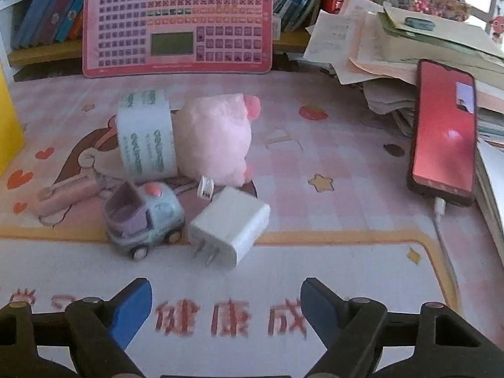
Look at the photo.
If the white charger block at (226, 228) is dragged toward the phone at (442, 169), which side of the white charger block at (226, 228) trails, left or right?
=> Left
Is this statement true or false: the white charger block at (226, 228) is not to the right of the phone?
=> True
If this photo were flipped upside down, would the phone appear below the white charger block at (226, 228)?
=> Yes
With pixel rows counted downward from the top edge, which has the larger row number, the white charger block at (226, 228) or the phone?
=> The white charger block
If the white charger block at (226, 228) and the pink keyboard board at (189, 10) were moved into a crowded drawer, which would need the smaller clear patch, the pink keyboard board at (189, 10) or the white charger block at (226, 228)?
=> The white charger block
